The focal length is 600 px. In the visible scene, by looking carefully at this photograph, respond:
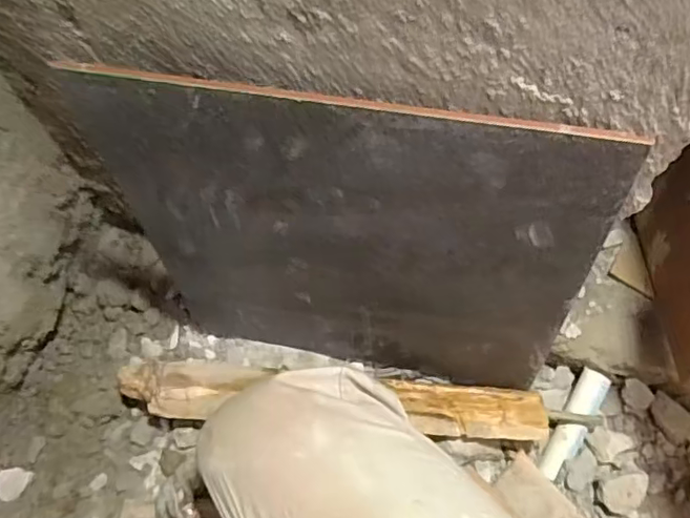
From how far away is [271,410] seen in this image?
1.576 feet

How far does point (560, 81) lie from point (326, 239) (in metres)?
0.240

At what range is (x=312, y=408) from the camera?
47.9 cm

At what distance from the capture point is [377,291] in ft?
1.878

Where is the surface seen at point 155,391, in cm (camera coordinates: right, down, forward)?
(-20.5, 14.4, 66.7)

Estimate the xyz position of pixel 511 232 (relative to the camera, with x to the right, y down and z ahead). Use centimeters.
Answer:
(12.6, -2.0, 44.8)

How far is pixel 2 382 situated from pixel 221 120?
481mm

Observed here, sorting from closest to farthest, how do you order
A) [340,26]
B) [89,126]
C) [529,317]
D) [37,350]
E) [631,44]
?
[631,44] < [340,26] < [89,126] < [529,317] < [37,350]

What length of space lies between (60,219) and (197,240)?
23.0 cm

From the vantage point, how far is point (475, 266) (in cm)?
49.4

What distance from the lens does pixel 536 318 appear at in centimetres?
54.6

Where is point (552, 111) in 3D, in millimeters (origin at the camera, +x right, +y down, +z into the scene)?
(128, -90, 364)

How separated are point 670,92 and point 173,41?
329mm

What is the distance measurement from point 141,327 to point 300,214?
0.394m

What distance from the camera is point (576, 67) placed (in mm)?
330

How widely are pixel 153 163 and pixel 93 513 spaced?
441 millimetres

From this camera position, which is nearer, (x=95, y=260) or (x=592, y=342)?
(x=592, y=342)

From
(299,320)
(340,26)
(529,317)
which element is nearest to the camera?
(340,26)

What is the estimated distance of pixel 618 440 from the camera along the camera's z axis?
0.695 m

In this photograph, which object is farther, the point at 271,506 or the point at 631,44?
the point at 271,506

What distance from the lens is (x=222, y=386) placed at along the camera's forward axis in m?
0.668

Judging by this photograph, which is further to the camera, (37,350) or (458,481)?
(37,350)

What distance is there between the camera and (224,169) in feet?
1.528
